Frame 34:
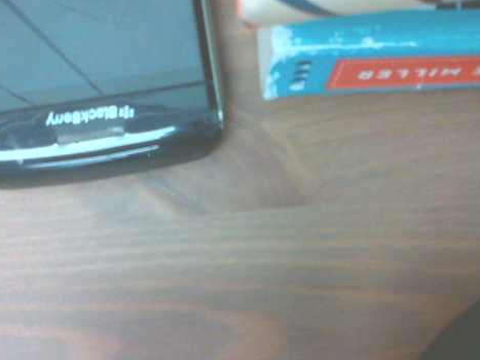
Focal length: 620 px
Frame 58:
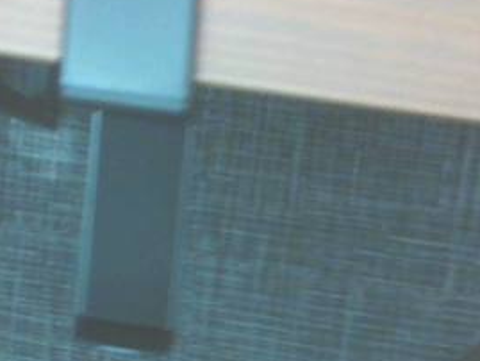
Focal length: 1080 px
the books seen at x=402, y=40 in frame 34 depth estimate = 0.121 metres.
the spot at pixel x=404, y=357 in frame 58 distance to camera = 1.098 metres.
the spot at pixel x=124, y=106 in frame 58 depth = 0.322 metres.
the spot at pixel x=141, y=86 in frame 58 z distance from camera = 0.316 metres.
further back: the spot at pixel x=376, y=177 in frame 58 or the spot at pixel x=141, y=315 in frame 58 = The spot at pixel x=376, y=177 in frame 58.
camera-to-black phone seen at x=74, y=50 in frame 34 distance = 0.137 metres.
